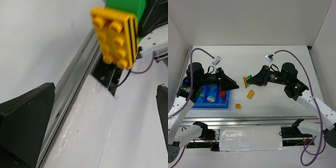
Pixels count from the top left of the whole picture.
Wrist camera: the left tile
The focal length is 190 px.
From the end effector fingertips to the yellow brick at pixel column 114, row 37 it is 4.2 cm.
